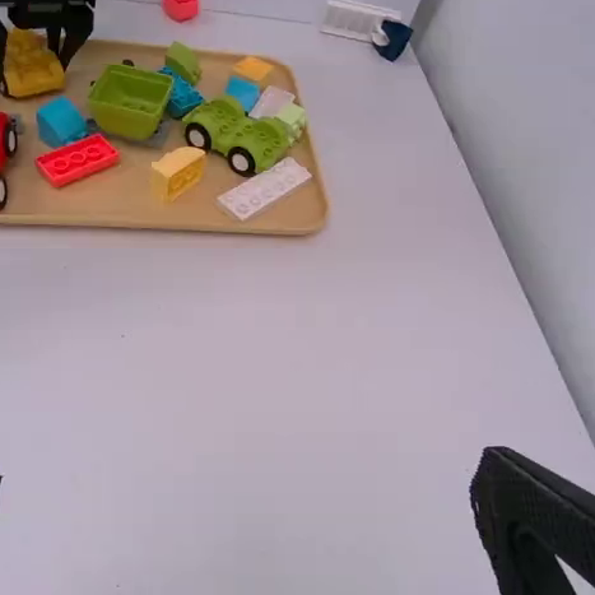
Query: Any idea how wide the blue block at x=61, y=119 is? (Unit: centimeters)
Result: Around 4 cm, I'd say.
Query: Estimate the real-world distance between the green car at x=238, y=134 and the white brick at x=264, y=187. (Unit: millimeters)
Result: The distance is about 61 mm.
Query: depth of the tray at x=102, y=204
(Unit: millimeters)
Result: Roughly 420 mm.
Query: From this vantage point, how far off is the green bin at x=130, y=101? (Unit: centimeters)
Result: It's about 47 cm away.
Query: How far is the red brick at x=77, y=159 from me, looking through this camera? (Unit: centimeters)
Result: That's 43 cm.
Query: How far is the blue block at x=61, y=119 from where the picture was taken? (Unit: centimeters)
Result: 43 cm.
